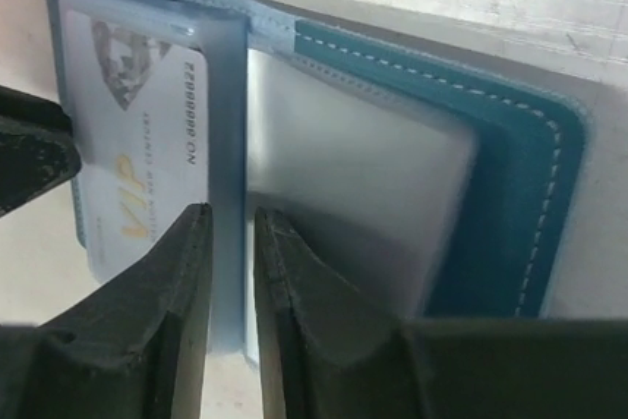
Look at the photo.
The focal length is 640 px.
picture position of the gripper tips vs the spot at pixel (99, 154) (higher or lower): lower
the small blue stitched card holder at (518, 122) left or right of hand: right
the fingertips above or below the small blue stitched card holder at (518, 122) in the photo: below
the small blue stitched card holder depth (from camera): 11 centimeters
